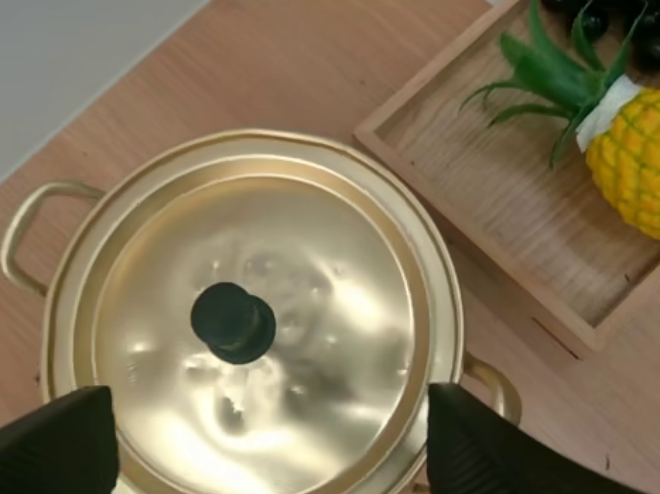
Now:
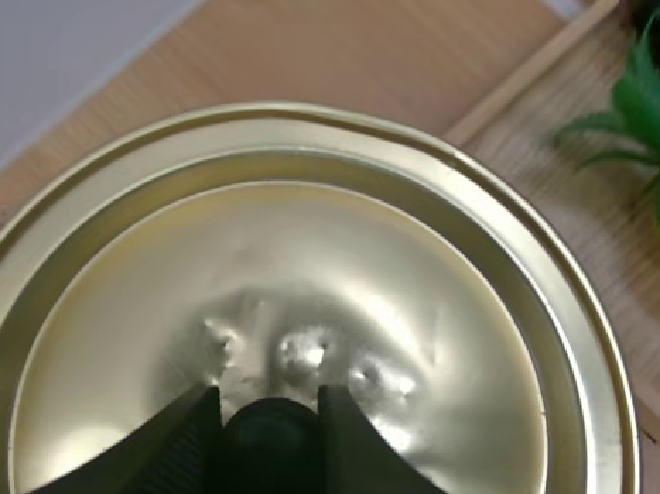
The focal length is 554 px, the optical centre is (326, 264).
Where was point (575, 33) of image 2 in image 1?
[497, 13]
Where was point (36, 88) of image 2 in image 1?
[60, 91]
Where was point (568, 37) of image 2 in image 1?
[489, 18]
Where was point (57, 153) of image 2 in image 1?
[76, 140]
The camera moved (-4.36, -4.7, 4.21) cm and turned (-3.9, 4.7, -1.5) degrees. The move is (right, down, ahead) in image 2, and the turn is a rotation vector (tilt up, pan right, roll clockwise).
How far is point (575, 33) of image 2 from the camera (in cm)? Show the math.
Match in image 1: (497, 13)
Lens distortion: small
Without the rotation = (497, 13) rotated by (3.9, -4.7, 1.5) degrees = (460, -24)
Disparity in x = 460 − 575 = -115 px
Pixels from centre = 460 − 326 = 134 px
Depth = (focal length × move right − pixels from centre × move ahead) ÷ disparity = (554 × (-4.36) − 134 × 4.21) ÷ (-115) = (-2415.44 − 564.14) ÷ (-115) = -2979.58 ÷ (-115) = 25.9 cm
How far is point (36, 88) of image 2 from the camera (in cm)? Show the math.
Match in image 1: (60, 91)
Lens distortion: small
Without the rotation = (60, 91) rotated by (3.9, -4.7, 1.5) degrees = (-1, 32)
Disparity in y = 32 − 88 = -56 px
Pixels from centre = 32 − 264 = -232 px
Depth = (focal length × move down − pixels from centre × move ahead) ÷ disparity = (554 × (-4.7) − (-232) × 4.21) ÷ (-56) = (-2603.8 − (-976.72)) ÷ (-56) = -1627.08 ÷ (-56) = 29.1 cm
